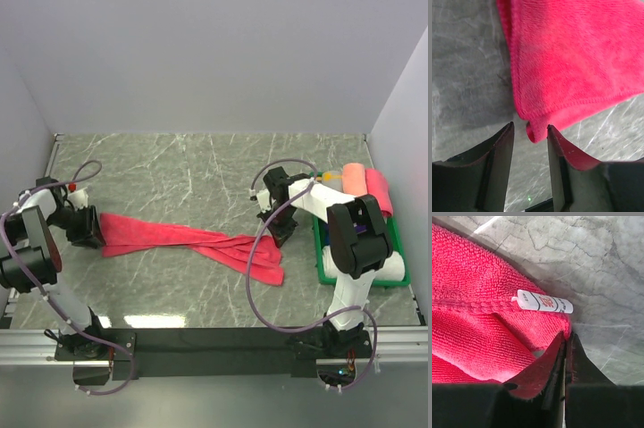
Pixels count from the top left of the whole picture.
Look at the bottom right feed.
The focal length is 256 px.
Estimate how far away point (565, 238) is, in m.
0.104
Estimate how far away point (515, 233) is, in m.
0.104
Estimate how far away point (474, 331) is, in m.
0.136
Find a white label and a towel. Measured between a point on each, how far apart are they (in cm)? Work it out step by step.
White label: at (545, 303), depth ≈ 11.5 cm
Towel: at (435, 301), depth ≈ 11.5 cm
Gap across the image ≈ 5.0 cm
Depth gap = 11.5 - 11.5 = 0.0 cm
Total distance = √(gap across the image² + depth gap²) = √(5.0² + 0.0²) = 5.0 cm
